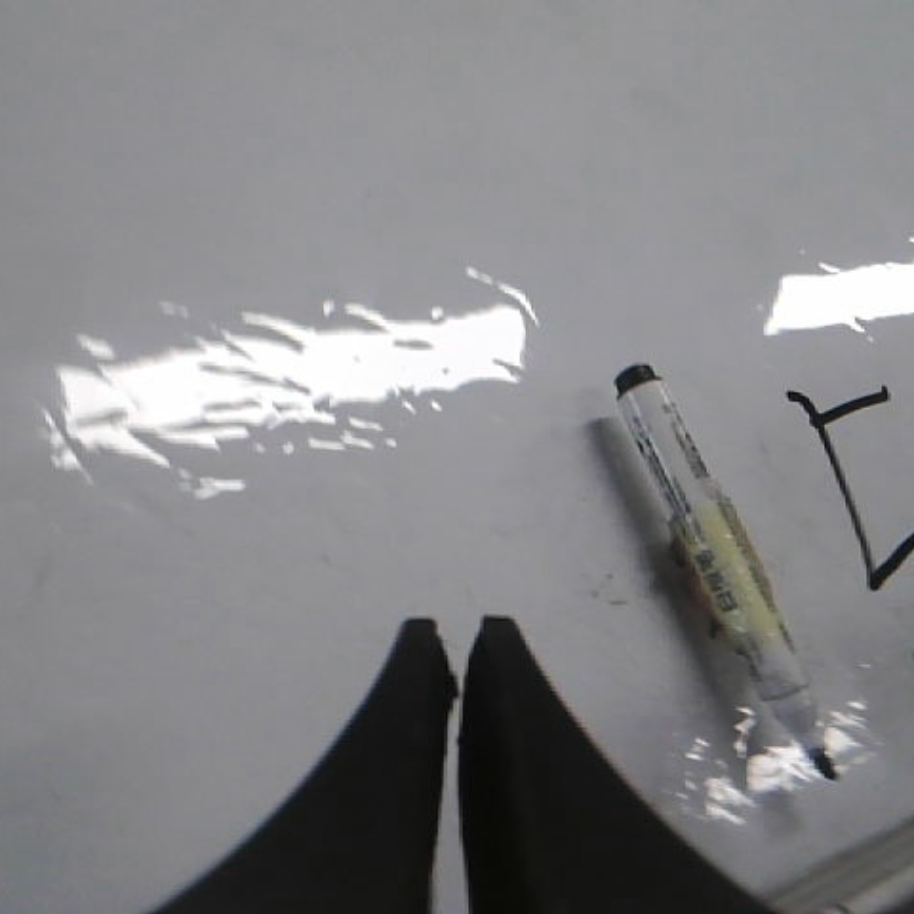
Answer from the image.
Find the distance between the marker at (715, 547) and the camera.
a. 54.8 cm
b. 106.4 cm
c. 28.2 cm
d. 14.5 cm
c. 28.2 cm
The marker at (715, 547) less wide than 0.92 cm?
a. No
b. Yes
a. No
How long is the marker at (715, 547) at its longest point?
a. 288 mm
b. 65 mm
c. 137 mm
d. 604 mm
c. 137 mm
